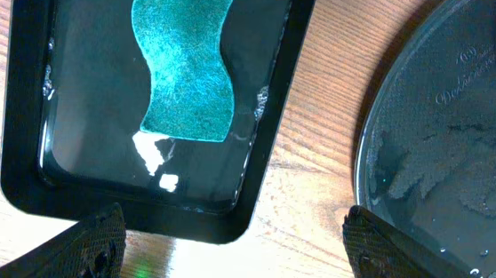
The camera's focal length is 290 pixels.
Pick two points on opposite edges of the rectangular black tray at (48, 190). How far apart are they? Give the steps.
Physical size: about 19.2 cm
Edge pixels: (7, 82), (285, 101)
Apparent size = sqrt((285 - 7)^2 + (101 - 82)^2) = 279 px
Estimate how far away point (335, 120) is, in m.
0.260
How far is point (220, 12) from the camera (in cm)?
21.7
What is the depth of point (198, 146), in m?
0.251
